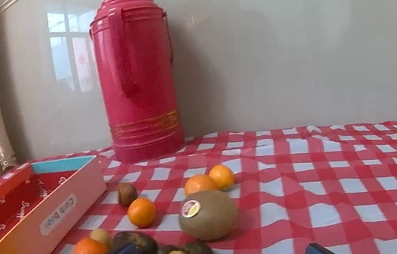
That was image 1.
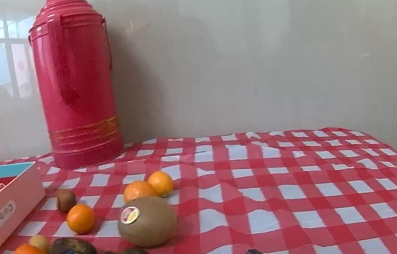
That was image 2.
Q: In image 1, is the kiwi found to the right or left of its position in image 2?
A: right
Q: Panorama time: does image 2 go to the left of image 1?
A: no
